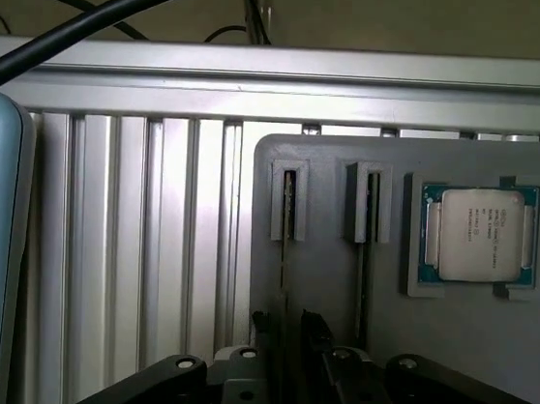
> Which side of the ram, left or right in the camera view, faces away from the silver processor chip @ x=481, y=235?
Left
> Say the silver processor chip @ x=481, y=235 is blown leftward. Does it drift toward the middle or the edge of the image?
The middle
